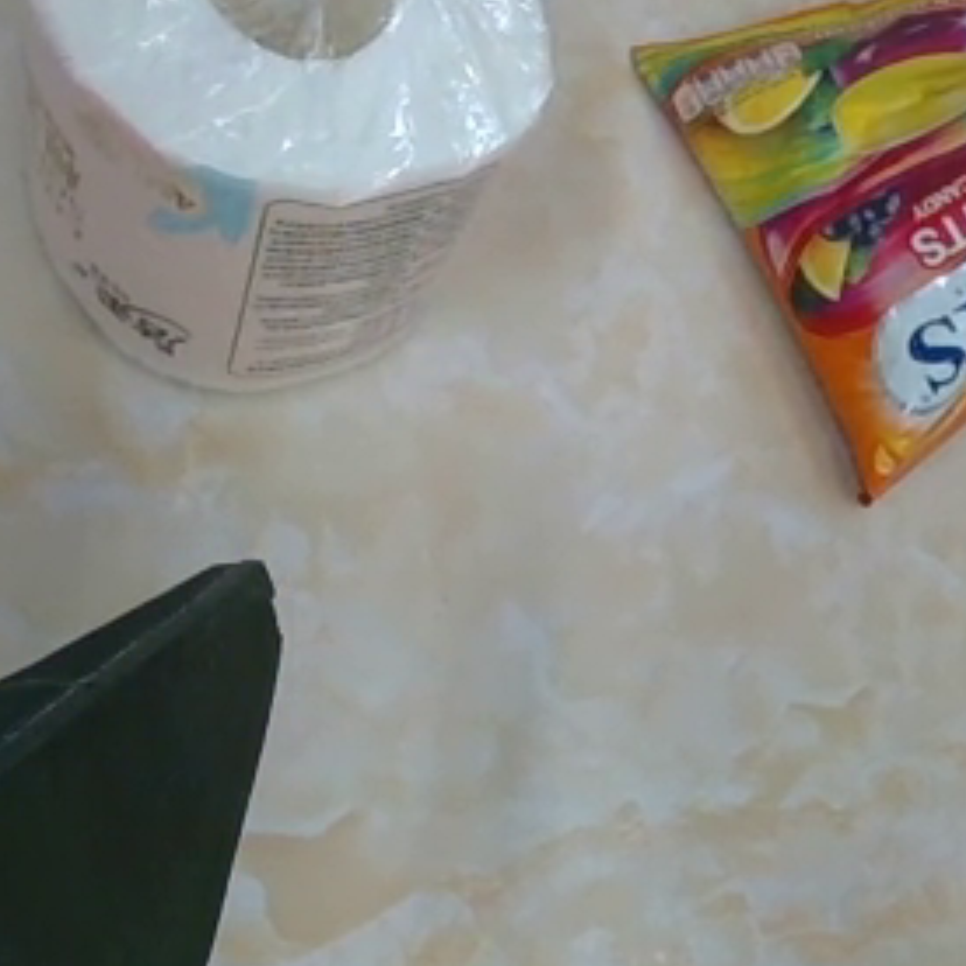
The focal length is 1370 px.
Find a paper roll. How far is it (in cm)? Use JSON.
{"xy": [288, 29], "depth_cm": 26.4}
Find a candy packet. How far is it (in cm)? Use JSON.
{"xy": [908, 169], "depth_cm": 39.1}
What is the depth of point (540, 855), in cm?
34.2
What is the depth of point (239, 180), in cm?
25.5
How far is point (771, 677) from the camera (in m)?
0.38
